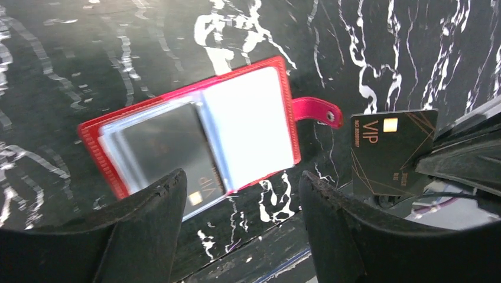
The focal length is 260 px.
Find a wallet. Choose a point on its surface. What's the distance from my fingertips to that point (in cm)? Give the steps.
Where the fingertips would meet: pixel (241, 174), depth ≈ 14.9 cm
Wallet: pixel (212, 129), depth ≈ 19.5 cm
Ahead = object depth - fingertip depth = 19.5 - 14.9 = 4.6 cm
Right of the fingertips ≈ -2.3 cm
Down from the fingertips ≈ -2.9 cm
Straight-line distance = √(ahead² + right² + down²) = √(4.6² + (-2.3)² + (-2.9)²) = 5.9 cm
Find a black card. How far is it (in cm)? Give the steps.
Location: (166, 141)
Edge pixels: (137, 178), (210, 150)
Size in the image = √((210 - 137)² + (178 - 150)²) = 78 px
Actual size ≈ 5.6 cm
Distance = focal length × actual size / size in the image = 260 × 5.6 / 78 = 18.7 cm
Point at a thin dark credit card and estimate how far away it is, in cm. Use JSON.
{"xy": [391, 135], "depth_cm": 18.2}
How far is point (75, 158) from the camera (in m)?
0.173
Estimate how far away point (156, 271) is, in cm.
9.7
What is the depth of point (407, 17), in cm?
25.9
